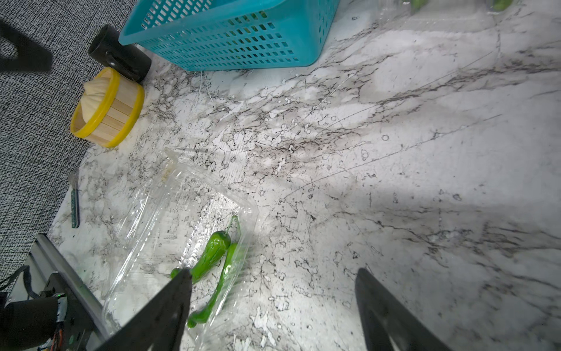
the pepper at x=199, y=316 ahead of fingertips along the approach axis	5 cm
the teal basket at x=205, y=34 ahead of fingertips along the approach axis	22 cm
the container at x=182, y=206 ahead of fingertips along the approach axis	17 cm
Camera frame vertical offset sign from the gripper's centerline for the pepper at x=199, y=316	down
sideways alignment to the container at x=182, y=206	left by 13 cm
tool-frame planar TCP move to the teal basket	left by 9 cm, up by 12 cm
